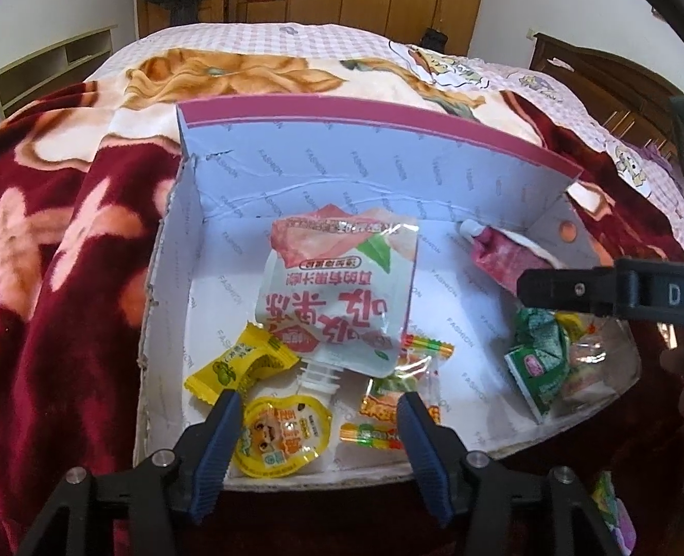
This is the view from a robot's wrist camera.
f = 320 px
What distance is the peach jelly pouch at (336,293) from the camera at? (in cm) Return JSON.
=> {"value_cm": 13.2}
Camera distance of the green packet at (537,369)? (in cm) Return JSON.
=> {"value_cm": 14.4}
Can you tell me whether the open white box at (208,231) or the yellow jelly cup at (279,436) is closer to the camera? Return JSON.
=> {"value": "yellow jelly cup"}
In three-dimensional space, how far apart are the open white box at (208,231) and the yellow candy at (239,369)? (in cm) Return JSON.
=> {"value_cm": 10.5}
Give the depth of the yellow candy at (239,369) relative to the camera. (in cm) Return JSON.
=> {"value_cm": 12.8}
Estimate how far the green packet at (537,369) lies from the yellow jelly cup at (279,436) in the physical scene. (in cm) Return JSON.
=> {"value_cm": 13.8}
